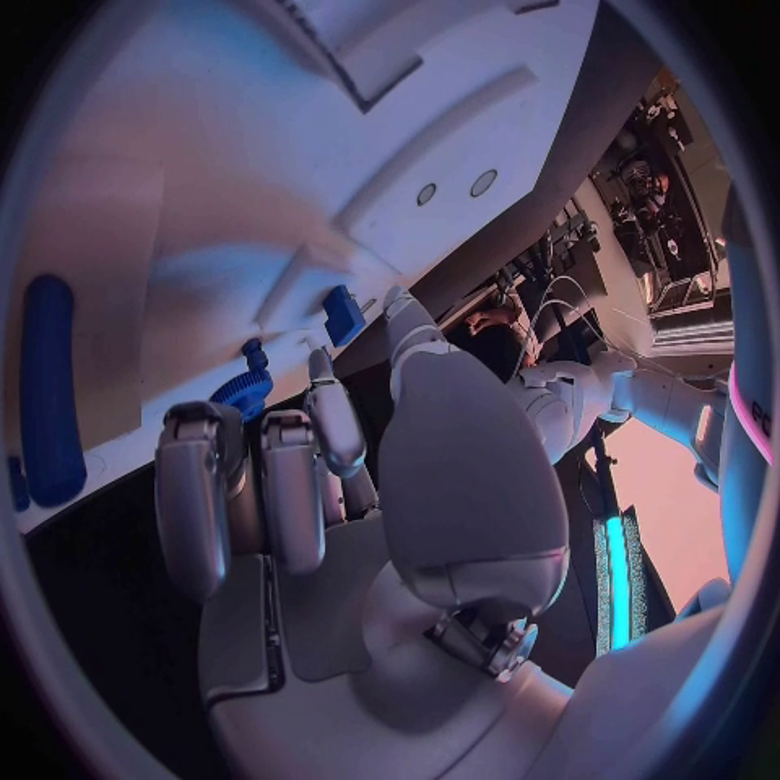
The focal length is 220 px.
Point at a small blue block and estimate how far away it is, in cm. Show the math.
Location: (343, 311)
Endpoints: (326, 323), (358, 307)
Apparent size = √((358 - 326)² + (323 - 307)²) = 36 px
Actual size ≈ 2.2 cm
Depth = focal length · actual size / apparent size = 220 · 2.2 / 36 = 13.4 cm
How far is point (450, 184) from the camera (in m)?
0.10
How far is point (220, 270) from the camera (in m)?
0.07
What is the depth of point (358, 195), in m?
0.08
